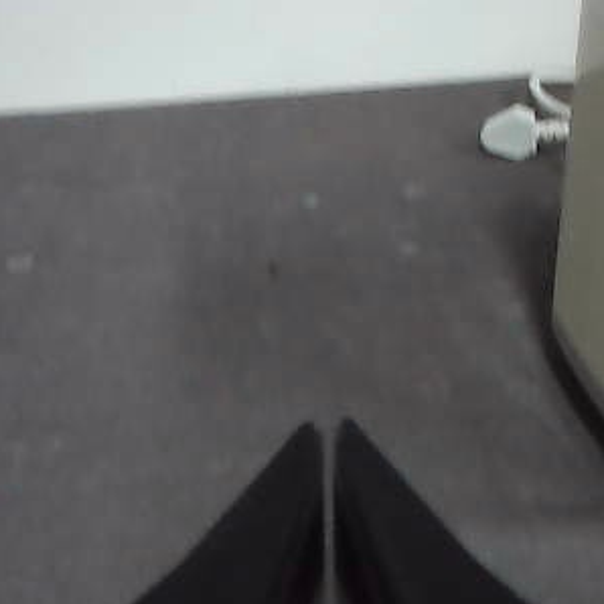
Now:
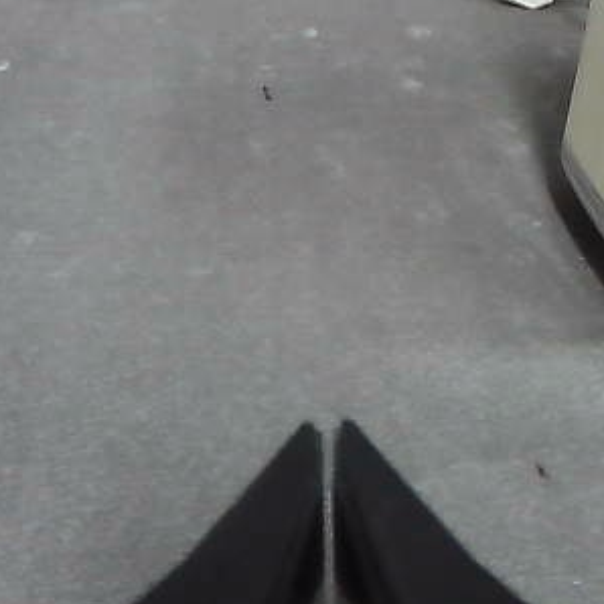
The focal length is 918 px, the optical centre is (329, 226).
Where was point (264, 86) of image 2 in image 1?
[270, 261]
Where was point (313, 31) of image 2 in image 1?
[314, 199]
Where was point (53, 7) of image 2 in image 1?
[70, 195]
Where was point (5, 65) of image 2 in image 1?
[28, 261]
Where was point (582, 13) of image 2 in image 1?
[566, 159]
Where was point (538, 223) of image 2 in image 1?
[536, 388]
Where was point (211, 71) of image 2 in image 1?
[221, 251]
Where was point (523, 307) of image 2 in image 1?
[528, 481]
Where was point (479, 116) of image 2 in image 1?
[474, 278]
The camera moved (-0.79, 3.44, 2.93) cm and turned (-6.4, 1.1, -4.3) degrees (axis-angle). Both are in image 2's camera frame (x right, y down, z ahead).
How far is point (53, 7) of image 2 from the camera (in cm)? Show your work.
Same point in image 1: (70, 195)
Lens distortion: small
Without the rotation = (70, 195) rotated by (6.4, -1.1, 4.3) degrees = (55, 71)
Parallax in y = 71 − 7 = 64 px
Pixels from centre = 71 − 226 = -155 px
Depth = (focal length × move down − pixels from centre × move ahead) ÷ parallax = (918 × 3.44 − (-155) × 2.93) ÷ 64 = (3157.92 − (-454.15)) ÷ 64 = 3612.07 ÷ 64 = 56.4 cm
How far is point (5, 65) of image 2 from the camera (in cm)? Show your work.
Same point in image 1: (28, 261)
Lens distortion: small
Without the rotation = (28, 261) rotated by (6.4, -1.1, 4.3) degrees = (9, 135)
Parallax in y = 135 − 65 = 70 px
Pixels from centre = 135 − 226 = -91 px
Depth = (focal length × move down − pixels from centre × move ahead) ÷ parallax = (918 × 3.44 − (-91) × 2.93) ÷ 70 = (3157.92 − (-266.63)) ÷ 70 = 3424.55 ÷ 70 = 48.9 cm
